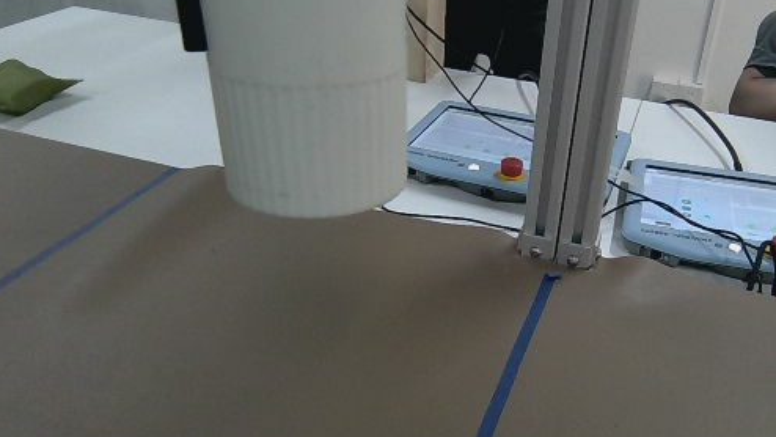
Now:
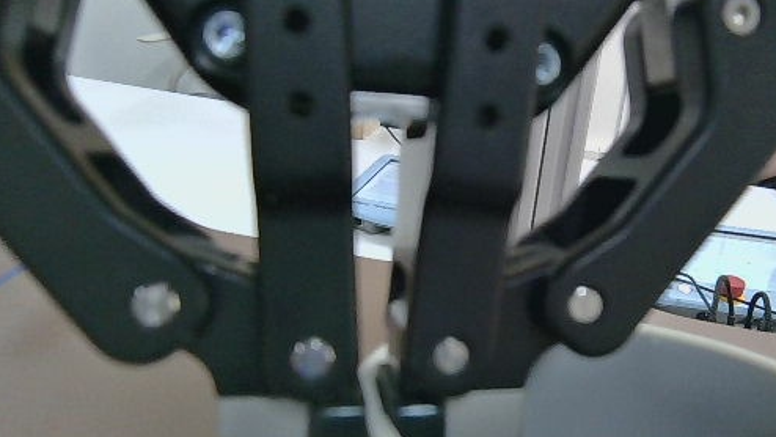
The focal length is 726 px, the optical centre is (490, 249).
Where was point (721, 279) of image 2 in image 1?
[774, 237]
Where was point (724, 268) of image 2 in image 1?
out of view
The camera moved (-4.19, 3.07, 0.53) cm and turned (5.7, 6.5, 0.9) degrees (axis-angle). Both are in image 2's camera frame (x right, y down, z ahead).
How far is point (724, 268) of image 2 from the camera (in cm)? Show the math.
Match in image 1: out of view, so can't triangulate
Depth ≈ 89.7 cm
